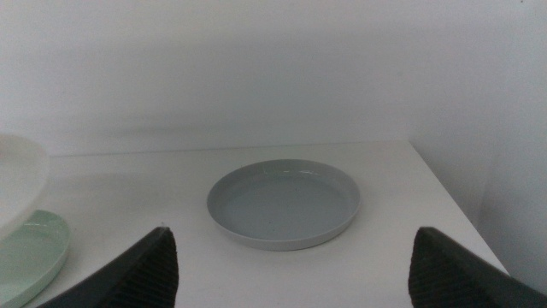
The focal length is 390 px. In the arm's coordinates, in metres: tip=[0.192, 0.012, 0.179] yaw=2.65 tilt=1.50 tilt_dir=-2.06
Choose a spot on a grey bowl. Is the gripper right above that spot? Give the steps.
Grey bowl: pixel (284, 202)
Where the gripper would land: below the picture
Offset right in the picture ≈ 0.002 m
Offset up in the picture ≈ 0.324 m
Picture right, in the arm's axes = (cos(yaw), sin(yaw)) = (cos(2.65), sin(2.65)) = (-0.882, 0.472)
Picture up, in the arm's axes = (-sin(yaw), cos(yaw)) = (-0.472, -0.882)
Move = offset right * picture right + offset up * picture up = 0.002 * (-0.882, 0.472) + 0.324 * (-0.472, -0.882) = (-0.155, -0.285) m
Goal = tip + move = (0.192, 0.012) + (-0.155, -0.285) = (0.037, -0.273) m
Length of the move = sqrt((-0.155)^2 + (-0.285)^2) = 0.324 m
Lined up (within 0.02 m)? 0.324 >= 0.02, so no
